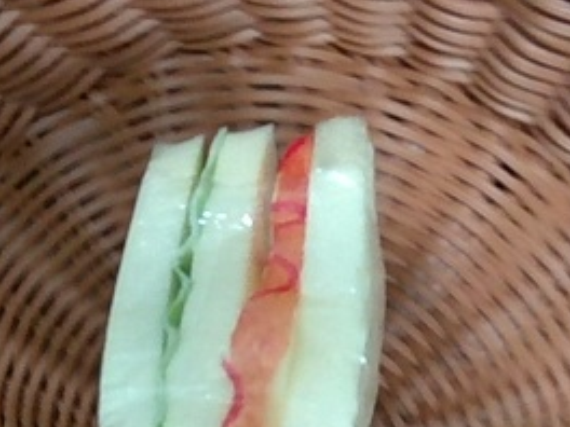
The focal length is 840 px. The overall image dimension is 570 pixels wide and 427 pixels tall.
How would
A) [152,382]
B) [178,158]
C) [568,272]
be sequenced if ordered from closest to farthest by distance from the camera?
[152,382] < [178,158] < [568,272]

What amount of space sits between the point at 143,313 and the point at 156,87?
0.085m

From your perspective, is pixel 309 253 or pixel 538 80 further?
pixel 538 80

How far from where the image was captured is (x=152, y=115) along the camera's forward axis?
8.46 inches

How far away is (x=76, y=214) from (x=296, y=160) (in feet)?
0.277

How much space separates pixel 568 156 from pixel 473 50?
3.8 centimetres

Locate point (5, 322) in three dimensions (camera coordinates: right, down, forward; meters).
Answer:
(-0.075, 0.030, 0.224)

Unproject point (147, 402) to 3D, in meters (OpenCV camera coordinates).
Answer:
(-0.022, 0.031, 0.134)

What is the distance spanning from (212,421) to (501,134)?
0.379 feet

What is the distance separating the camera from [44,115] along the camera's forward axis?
8.48 inches

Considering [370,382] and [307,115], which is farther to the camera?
[307,115]

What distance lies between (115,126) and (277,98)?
42mm

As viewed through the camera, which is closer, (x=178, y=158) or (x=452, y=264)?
(x=178, y=158)

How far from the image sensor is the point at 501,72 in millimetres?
196

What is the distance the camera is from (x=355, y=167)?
15.6cm

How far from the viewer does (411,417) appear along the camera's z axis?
0.222 meters

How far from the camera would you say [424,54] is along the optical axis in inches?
7.98

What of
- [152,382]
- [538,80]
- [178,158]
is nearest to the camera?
[152,382]

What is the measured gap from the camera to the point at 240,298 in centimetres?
14.2

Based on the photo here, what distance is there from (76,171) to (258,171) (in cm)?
8.0

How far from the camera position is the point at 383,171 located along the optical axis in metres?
0.208

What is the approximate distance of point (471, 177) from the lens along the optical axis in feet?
0.690

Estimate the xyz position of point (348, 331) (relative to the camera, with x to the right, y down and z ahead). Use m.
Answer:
(0.011, 0.020, 0.140)
